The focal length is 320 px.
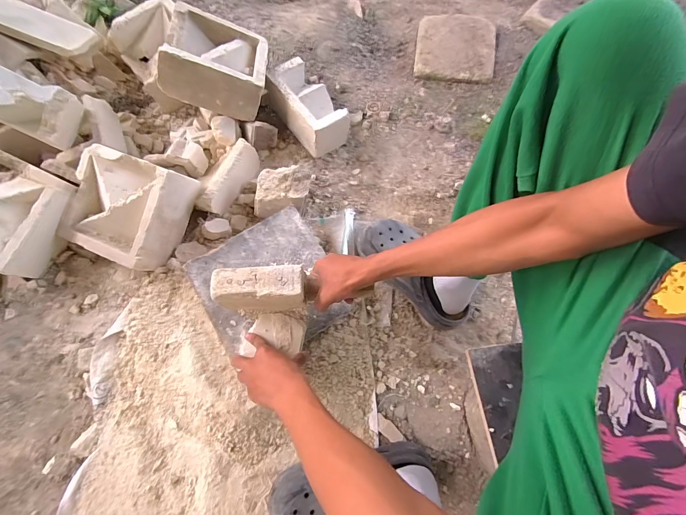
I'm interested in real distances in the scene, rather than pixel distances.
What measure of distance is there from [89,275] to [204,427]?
40.4 centimetres

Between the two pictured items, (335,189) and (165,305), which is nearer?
(165,305)

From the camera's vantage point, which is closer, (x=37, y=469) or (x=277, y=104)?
(x=37, y=469)

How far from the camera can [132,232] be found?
2.071 feet

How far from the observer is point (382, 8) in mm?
974

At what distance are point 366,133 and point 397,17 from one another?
0.429 metres

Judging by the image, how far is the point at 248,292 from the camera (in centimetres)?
47.8

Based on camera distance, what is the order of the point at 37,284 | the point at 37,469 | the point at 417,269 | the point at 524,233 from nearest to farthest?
the point at 524,233 < the point at 417,269 < the point at 37,469 < the point at 37,284

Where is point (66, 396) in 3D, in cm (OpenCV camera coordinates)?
(-50.8, 25.5, 59.2)

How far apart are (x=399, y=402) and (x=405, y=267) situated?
0.321 m

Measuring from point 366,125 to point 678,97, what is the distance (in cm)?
62.4

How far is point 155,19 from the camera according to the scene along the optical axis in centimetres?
76.5

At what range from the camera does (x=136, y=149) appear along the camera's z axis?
75.7 cm

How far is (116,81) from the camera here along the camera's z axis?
806mm

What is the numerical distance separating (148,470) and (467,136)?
0.937 meters

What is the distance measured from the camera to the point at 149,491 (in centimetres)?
50.5

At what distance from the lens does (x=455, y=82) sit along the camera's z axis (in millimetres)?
817

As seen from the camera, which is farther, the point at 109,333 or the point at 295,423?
the point at 109,333

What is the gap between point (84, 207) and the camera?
635mm

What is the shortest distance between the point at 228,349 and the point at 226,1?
3.180 ft

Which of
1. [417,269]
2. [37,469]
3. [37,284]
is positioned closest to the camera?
[417,269]

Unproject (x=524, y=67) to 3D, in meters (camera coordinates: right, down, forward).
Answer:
(0.194, -0.203, 0.346)

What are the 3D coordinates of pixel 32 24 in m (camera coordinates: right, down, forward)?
(-0.648, -0.486, 0.673)
